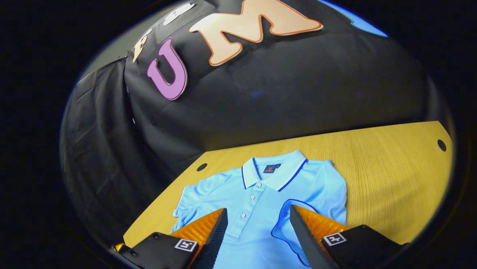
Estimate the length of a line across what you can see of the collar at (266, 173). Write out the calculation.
Physical size ≈ 14.5 cm
Edges: (242, 178), (300, 168)
Size in the image = √((300 − 242)² + (178 − 168)²) = 59 px
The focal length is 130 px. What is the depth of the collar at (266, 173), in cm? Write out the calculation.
Distance from the camera = focal length × physical size / size in the image = 130 × 14.5 / 59 = 31.9 cm
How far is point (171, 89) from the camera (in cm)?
41.6
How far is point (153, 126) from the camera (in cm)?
61.5
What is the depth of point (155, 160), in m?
0.716
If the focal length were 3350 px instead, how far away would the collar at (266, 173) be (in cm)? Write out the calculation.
Distance from the camera = focal length × physical size / size in the image = 3350 × 14.5 / 59 = 823.3 cm
